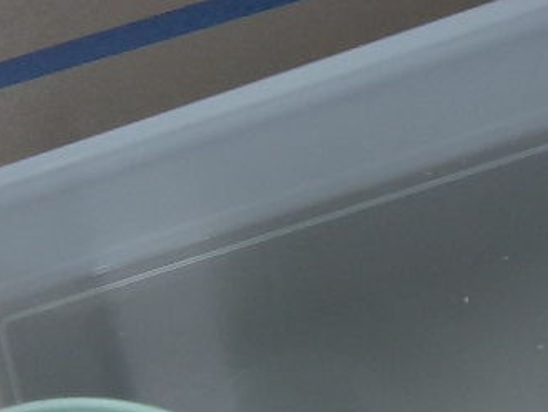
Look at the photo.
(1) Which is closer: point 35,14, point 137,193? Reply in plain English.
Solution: Point 137,193 is in front.
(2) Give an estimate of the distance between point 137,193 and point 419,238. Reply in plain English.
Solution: I'd say 9.7 centimeters.
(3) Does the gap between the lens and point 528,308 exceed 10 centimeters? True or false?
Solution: True.
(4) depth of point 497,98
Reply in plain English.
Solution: It's roughly 25.0 centimeters from the lens.
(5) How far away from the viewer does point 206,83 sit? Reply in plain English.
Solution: The camera is 28.2 centimeters from point 206,83.
